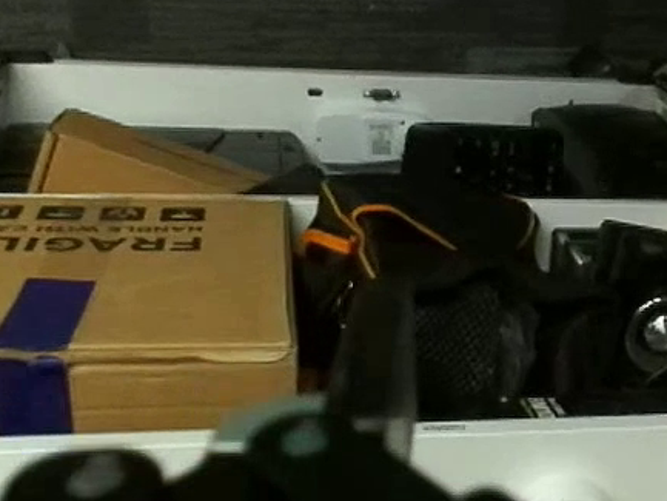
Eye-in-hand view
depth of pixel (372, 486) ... 4.2 in
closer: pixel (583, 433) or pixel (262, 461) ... pixel (262, 461)
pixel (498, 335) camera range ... 35.8 in
